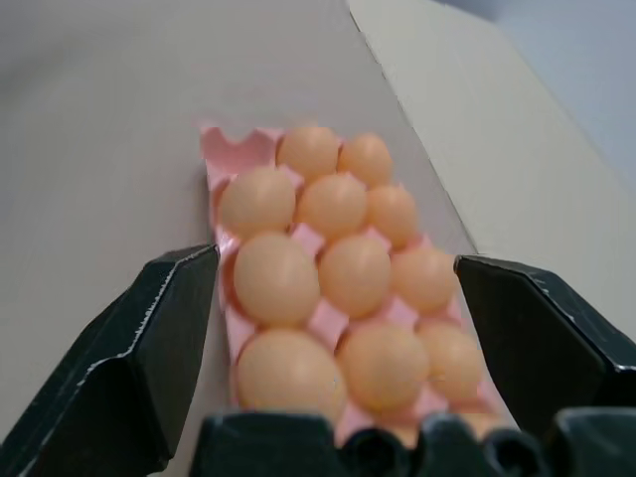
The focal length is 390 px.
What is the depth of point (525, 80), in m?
0.692
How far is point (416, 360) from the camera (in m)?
0.183
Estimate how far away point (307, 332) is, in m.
0.184
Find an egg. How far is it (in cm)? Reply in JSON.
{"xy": [265, 383], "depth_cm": 16.0}
